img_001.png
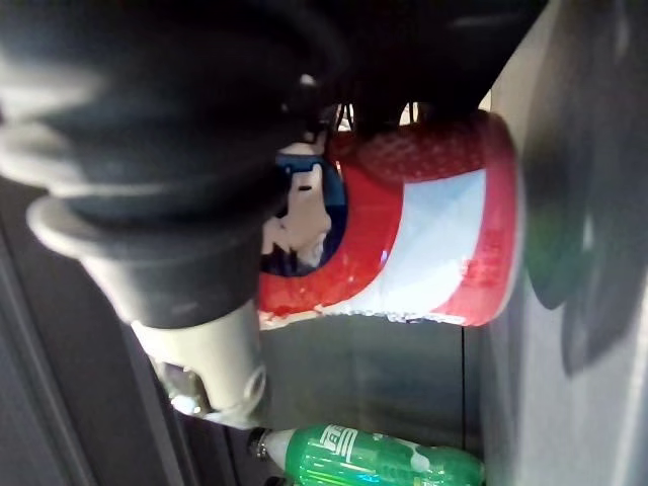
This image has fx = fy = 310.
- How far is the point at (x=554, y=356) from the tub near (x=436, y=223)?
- 5.4 centimetres.
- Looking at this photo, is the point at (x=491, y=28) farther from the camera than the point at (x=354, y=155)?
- No.
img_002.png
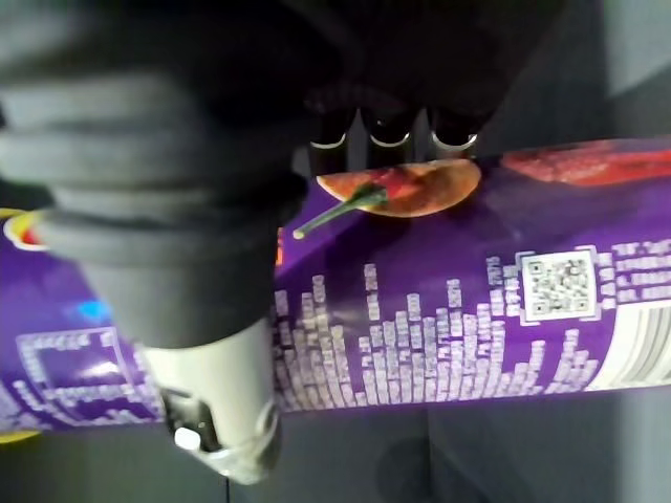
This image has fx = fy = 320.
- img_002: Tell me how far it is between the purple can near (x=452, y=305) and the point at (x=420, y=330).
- 1.0 centimetres.
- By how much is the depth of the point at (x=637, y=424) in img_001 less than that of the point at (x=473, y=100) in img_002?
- 3.0 centimetres.
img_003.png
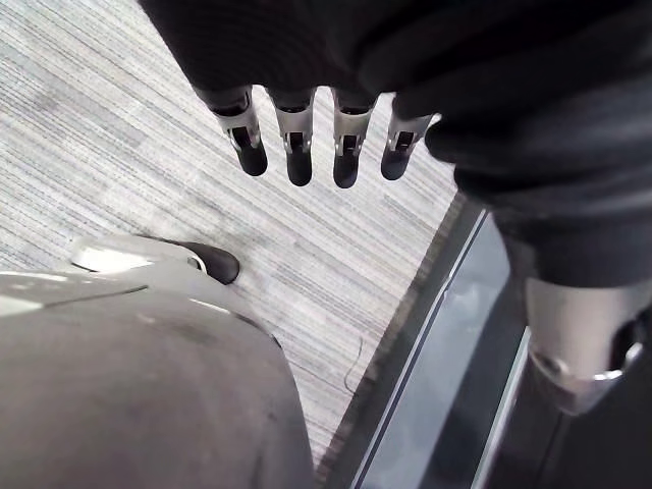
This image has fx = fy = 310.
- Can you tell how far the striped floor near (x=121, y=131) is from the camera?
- 53.1 centimetres.
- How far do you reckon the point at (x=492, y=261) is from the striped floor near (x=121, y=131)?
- 68.5 centimetres.
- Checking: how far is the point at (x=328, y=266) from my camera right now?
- 61.0 centimetres.
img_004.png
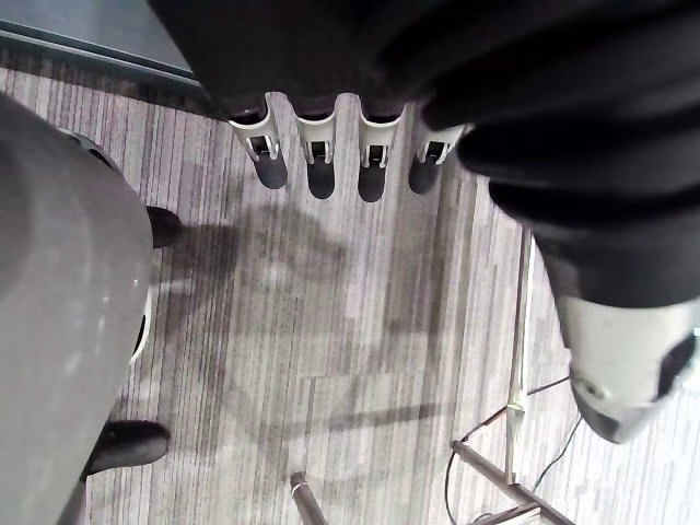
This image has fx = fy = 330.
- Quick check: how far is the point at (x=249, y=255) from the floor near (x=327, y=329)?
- 21.1 centimetres.
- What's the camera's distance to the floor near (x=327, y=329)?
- 67.7 centimetres.
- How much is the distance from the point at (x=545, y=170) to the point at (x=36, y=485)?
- 21.2 centimetres.
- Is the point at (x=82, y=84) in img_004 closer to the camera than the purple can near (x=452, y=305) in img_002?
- No.
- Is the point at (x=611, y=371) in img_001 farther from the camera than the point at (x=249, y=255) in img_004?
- No.
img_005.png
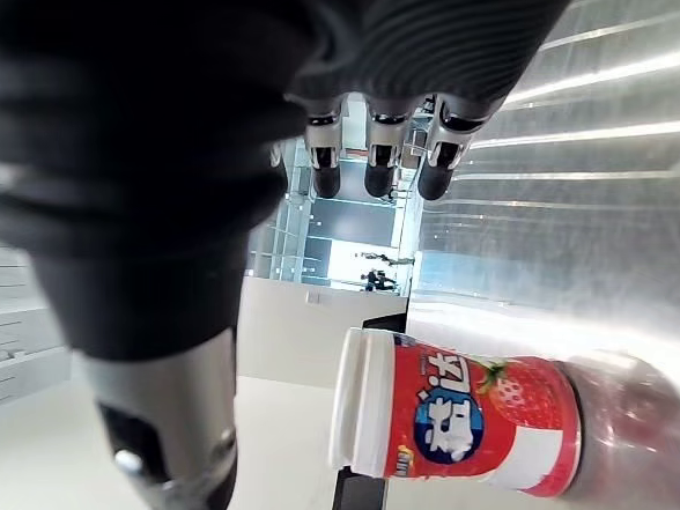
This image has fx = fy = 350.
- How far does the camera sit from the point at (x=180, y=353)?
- 5.6 centimetres.
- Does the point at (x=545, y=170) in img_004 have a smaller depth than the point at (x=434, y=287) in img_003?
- Yes.
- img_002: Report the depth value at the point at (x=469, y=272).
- 7.8 centimetres.
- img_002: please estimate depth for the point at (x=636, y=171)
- 8.2 centimetres.
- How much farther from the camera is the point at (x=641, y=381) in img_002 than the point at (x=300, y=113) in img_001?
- 2.4 centimetres.
